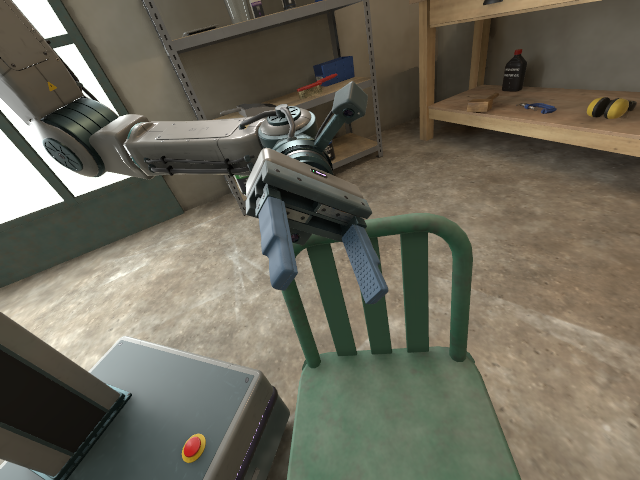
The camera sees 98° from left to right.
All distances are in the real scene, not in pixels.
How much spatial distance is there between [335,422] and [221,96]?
1.967 metres

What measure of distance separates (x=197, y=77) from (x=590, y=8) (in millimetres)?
2194

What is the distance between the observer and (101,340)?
1.211m

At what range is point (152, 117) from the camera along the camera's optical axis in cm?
172.8

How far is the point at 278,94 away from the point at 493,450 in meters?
2.133

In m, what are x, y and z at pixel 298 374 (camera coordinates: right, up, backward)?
(-0.069, -0.431, -0.892)

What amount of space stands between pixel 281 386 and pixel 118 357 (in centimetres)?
47.0

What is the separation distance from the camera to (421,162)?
1847 millimetres

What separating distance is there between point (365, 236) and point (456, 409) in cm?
39.3

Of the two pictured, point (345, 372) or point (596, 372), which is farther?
point (596, 372)

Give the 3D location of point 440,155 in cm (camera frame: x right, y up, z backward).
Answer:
(80.8, 56.7, -186.5)

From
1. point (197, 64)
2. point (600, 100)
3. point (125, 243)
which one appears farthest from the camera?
point (125, 243)

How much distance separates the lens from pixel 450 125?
2.236 metres

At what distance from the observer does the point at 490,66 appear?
6.605ft

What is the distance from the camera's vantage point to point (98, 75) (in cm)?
150.8

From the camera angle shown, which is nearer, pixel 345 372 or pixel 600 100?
pixel 345 372

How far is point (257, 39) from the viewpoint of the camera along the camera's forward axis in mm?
1768

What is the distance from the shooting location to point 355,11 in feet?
6.339

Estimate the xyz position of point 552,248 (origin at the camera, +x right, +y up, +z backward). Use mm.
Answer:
(884, -32, -1057)

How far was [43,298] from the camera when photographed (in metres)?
1.579

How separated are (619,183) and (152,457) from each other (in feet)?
6.406

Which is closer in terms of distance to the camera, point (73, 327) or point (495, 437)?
point (495, 437)

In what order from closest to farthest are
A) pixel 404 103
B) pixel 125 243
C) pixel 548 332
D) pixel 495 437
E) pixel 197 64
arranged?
pixel 495 437 < pixel 548 332 < pixel 197 64 < pixel 125 243 < pixel 404 103
